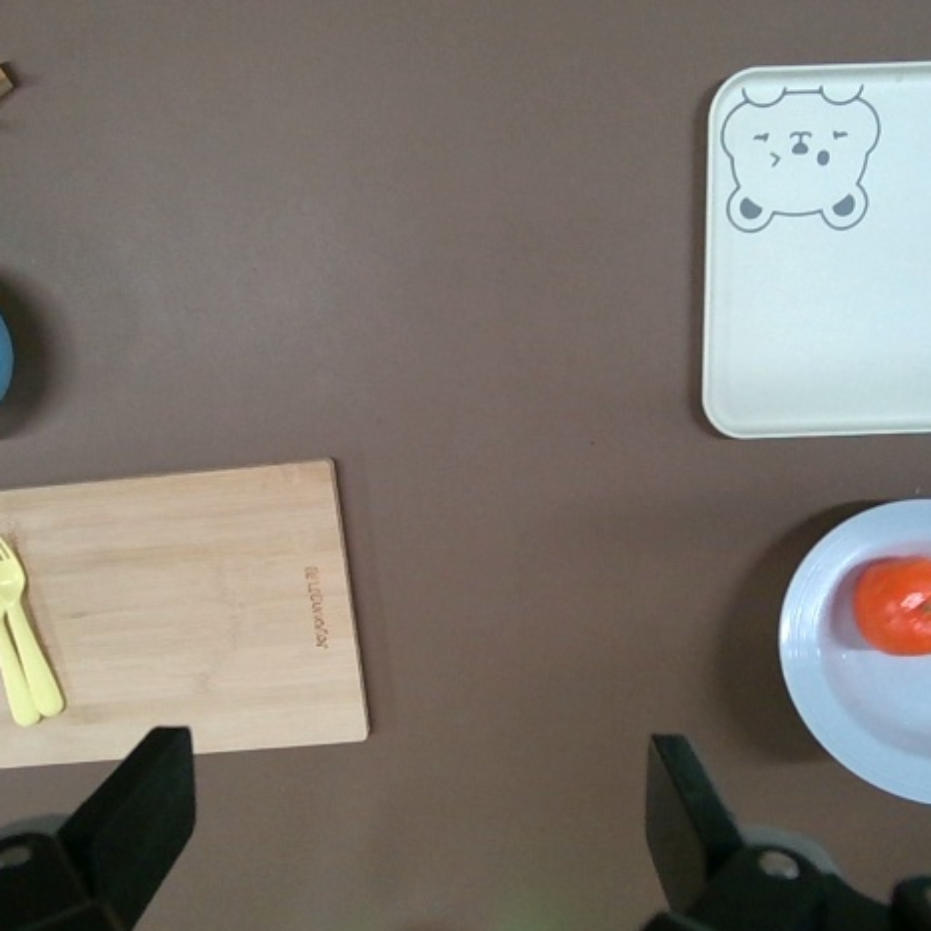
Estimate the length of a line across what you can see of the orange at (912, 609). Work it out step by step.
True span: about 7.9 cm
Endpoints: (912, 558), (912, 655)
Apparent span = 655 - 558 = 97 px
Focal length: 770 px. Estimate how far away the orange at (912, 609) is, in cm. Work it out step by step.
Depth = focal length * true span / apparent span = 770 * 7.9 / 97 = 62.7 cm
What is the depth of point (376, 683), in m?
0.648
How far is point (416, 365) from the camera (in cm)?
59.6
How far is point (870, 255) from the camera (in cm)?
57.4
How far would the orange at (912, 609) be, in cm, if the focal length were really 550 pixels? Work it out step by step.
Depth = focal length * true span / apparent span = 550 * 7.9 / 97 = 44.8 cm
